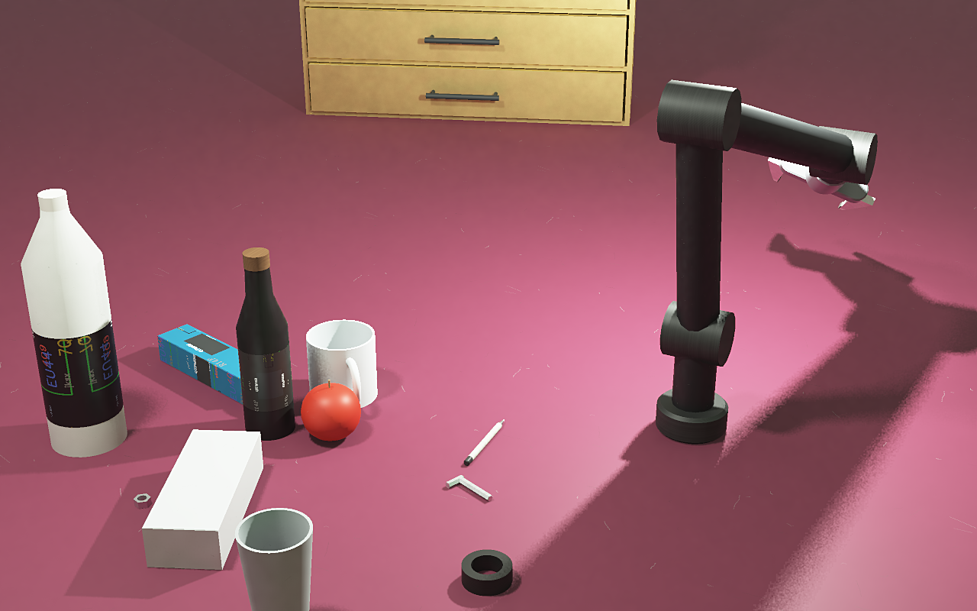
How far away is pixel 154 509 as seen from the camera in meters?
1.342

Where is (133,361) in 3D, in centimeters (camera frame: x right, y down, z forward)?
(-47.2, 7.5, 173.9)

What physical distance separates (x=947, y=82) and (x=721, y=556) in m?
1.946

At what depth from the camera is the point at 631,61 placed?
2608mm

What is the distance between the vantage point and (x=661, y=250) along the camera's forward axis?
207.8 centimetres

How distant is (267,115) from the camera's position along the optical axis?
273.2cm

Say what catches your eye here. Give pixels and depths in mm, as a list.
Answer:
- hex key (469,486): 1458 mm

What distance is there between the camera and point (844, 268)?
201.5cm

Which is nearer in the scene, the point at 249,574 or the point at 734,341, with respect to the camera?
the point at 249,574

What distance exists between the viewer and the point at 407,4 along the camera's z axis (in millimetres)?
2602

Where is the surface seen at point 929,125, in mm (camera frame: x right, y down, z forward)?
(900, -367, 2667)

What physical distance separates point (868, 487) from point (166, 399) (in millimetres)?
857

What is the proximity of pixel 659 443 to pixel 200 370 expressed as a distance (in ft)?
1.944

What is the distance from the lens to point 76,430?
1.508 metres

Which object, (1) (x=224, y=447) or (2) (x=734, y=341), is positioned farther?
(2) (x=734, y=341)

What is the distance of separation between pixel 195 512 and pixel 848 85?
81.35 inches

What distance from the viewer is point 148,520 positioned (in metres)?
1.323
